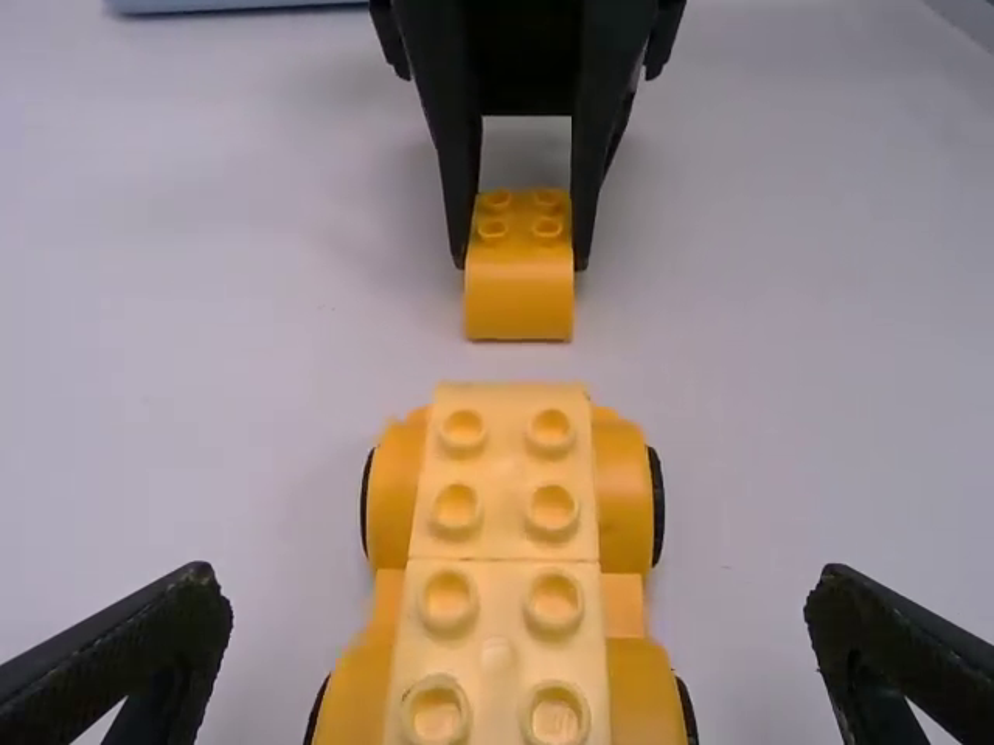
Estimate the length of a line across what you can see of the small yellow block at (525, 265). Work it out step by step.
Real span ≈ 3.0 cm
Endpoints: (466, 265), (572, 265)
Span in pixels = 572 − 466 = 106 px
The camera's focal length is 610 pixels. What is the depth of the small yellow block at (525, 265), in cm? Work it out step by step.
Depth = focal length × real span ÷ span in pixels = 610 × 3.0 ÷ 106 = 17.3 cm
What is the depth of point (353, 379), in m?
0.178
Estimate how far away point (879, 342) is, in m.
0.183
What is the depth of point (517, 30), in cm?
20.0
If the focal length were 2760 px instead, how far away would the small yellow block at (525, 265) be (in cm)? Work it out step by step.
Depth = focal length × real span ÷ span in pixels = 2760 × 3.0 ÷ 106 = 78.1 cm
